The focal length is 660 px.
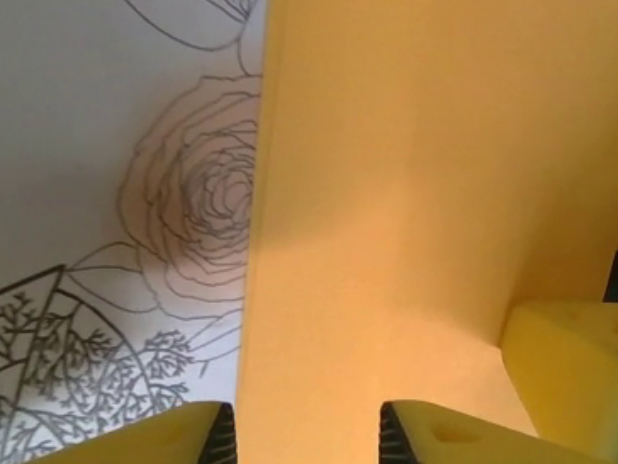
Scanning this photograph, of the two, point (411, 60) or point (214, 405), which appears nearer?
point (214, 405)

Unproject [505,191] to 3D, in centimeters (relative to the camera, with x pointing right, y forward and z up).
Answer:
(4.1, 13.9, 0.9)

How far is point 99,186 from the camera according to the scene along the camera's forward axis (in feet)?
0.303

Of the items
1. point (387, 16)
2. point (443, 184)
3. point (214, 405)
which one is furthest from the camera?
point (443, 184)

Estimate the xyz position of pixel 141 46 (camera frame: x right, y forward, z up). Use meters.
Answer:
(-0.023, 0.089, 0.025)

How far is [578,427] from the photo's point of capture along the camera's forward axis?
0.405ft

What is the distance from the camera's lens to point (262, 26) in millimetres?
98

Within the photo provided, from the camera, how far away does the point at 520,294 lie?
0.499 feet

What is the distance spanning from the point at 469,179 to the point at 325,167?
0.114 ft

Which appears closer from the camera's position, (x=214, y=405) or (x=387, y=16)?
(x=214, y=405)

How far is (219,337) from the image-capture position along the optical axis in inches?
4.51

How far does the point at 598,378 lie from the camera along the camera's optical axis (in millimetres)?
118

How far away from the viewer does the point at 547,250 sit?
151 mm

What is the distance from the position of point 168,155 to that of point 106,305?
2.4cm

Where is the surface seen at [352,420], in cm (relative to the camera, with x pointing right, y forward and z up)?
(0.9, 14.3, -4.0)

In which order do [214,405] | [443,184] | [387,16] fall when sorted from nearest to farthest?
[214,405], [387,16], [443,184]

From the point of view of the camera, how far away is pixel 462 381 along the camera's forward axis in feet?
0.508

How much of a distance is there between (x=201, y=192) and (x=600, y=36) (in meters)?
0.091

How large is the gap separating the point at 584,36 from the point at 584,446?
0.079 meters

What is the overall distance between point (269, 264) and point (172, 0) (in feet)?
0.155

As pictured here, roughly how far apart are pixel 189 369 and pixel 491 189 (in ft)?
0.230

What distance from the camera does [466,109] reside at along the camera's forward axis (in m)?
0.126
